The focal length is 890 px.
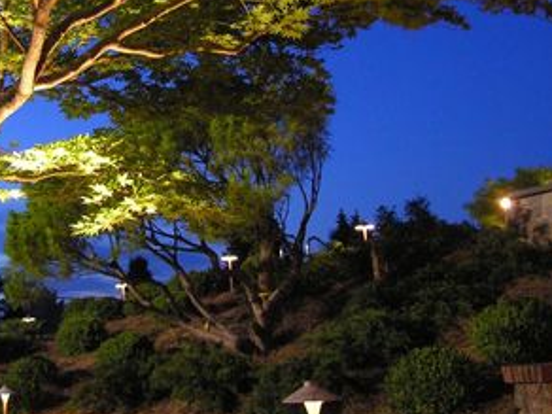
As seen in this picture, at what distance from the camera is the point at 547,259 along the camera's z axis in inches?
513

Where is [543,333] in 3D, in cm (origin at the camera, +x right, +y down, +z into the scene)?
(274, 130, 989)

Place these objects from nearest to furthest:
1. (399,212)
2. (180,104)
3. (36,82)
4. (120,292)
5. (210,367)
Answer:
1. (36,82)
2. (180,104)
3. (210,367)
4. (399,212)
5. (120,292)

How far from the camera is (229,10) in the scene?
9.02 meters

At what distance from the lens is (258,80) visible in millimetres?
12086

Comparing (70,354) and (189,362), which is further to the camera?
(70,354)

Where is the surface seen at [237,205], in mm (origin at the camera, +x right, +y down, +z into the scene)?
(-475, -28, 10653)

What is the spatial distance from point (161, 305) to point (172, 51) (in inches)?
331

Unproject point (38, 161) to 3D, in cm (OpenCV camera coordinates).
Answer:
(-221, -42, 804)

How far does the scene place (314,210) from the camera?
13.8m

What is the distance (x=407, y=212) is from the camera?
16140 mm

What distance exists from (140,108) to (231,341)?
5.21 meters

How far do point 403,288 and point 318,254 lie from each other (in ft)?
9.02

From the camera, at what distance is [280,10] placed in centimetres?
728

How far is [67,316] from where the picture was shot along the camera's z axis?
18367mm

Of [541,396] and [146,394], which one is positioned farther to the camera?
[146,394]

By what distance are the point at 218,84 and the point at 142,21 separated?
3.65 metres

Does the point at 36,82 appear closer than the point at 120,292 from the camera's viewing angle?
Yes

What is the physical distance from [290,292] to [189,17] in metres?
7.35

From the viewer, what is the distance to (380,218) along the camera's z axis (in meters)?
16.0

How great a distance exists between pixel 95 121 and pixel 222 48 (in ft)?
8.72

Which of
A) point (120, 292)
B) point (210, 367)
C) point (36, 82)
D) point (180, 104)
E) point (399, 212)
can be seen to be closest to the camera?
point (36, 82)

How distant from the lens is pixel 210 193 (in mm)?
9430
